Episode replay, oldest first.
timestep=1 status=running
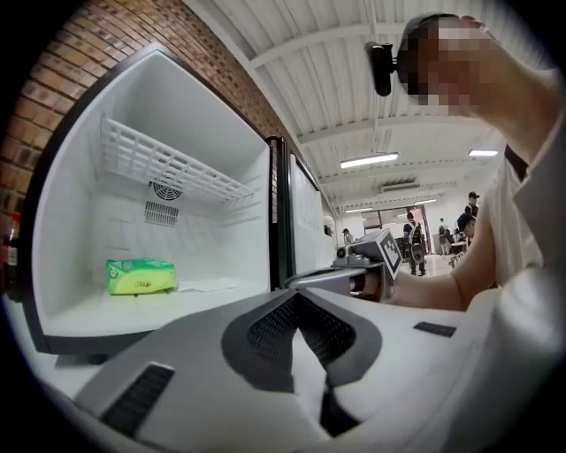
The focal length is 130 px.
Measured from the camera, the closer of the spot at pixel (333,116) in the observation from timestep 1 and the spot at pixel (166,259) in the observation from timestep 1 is the spot at pixel (166,259) in the observation from timestep 1.
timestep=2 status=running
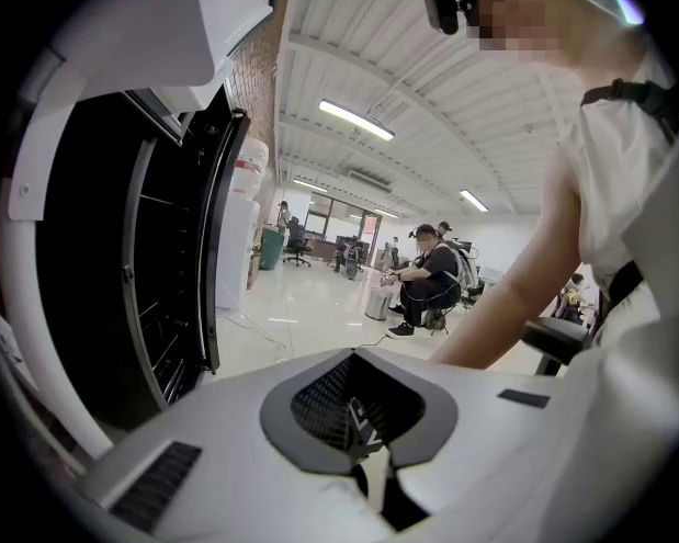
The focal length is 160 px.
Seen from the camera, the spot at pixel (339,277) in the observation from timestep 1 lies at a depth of six inches.
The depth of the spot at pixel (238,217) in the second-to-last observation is fourteen inches.
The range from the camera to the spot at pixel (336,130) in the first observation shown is seventy-six inches.
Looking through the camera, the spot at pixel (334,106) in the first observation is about sixty-one inches away.
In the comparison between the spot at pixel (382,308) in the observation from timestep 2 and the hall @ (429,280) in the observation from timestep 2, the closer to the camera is the hall @ (429,280) in the observation from timestep 2.
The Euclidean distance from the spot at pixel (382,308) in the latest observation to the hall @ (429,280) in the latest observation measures twenty-five inches.
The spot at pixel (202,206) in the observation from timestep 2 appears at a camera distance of seventeen inches.
